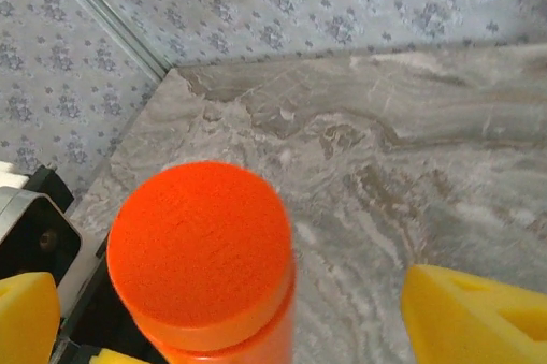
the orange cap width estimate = 4.7 centimetres.
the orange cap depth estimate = 10.7 centimetres.
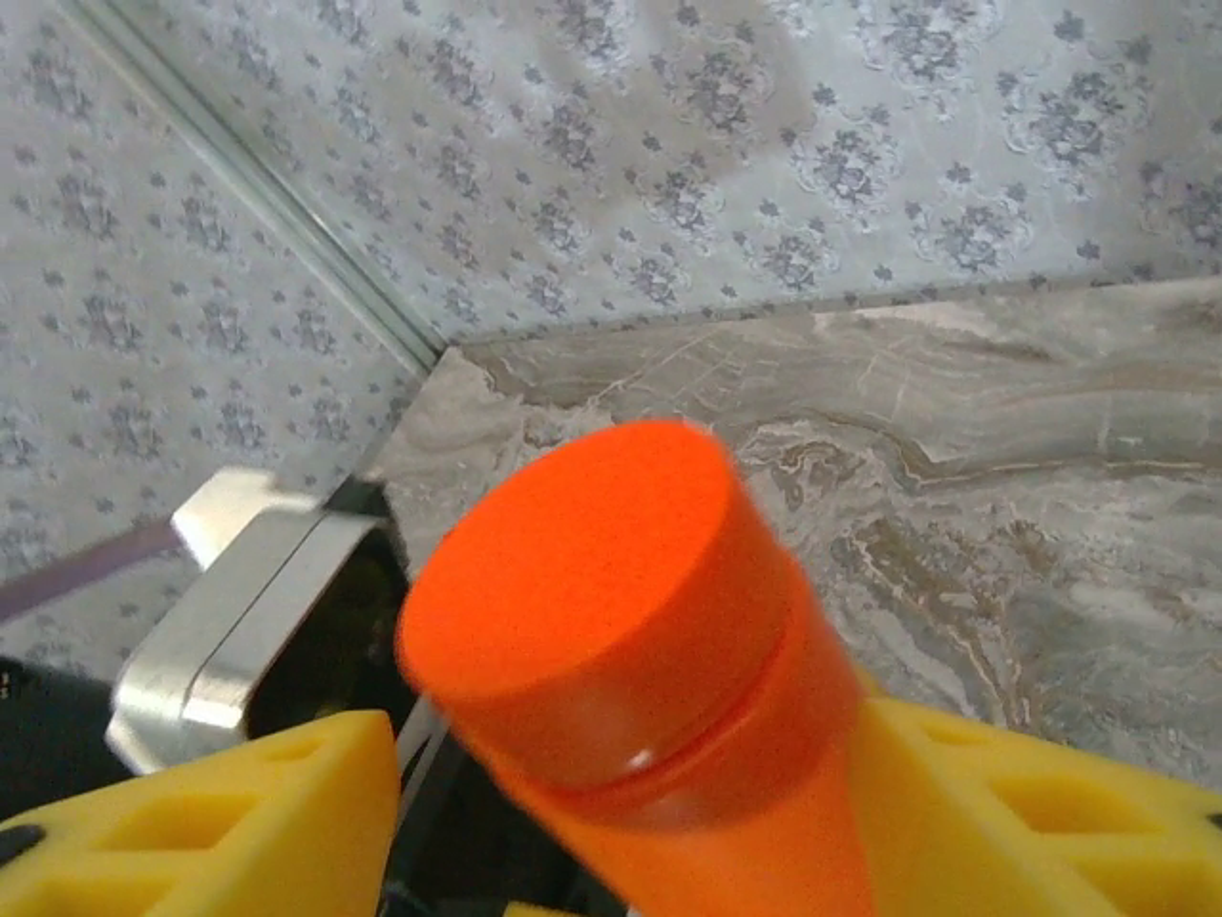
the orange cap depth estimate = 7.9 centimetres.
